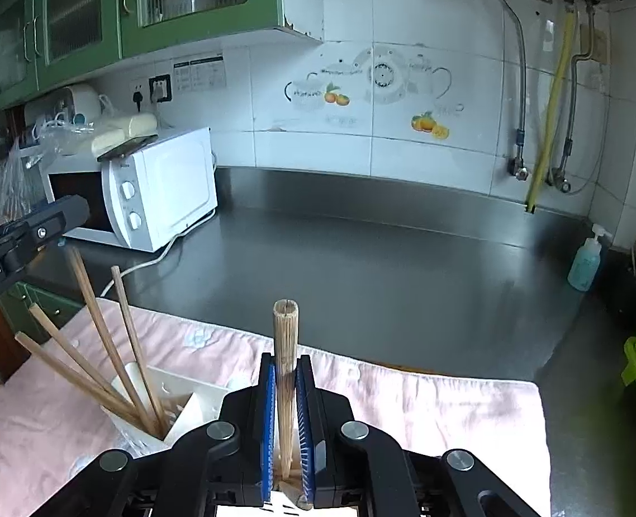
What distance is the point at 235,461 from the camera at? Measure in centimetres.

7.0 centimetres or so.

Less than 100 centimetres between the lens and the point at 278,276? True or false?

true

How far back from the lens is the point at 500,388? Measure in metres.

Looks like 0.419 metres.

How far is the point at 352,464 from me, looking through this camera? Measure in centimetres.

Somewhere near 7.2 centimetres.

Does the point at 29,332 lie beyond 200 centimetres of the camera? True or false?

false

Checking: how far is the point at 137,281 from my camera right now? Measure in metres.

About 0.654 metres.

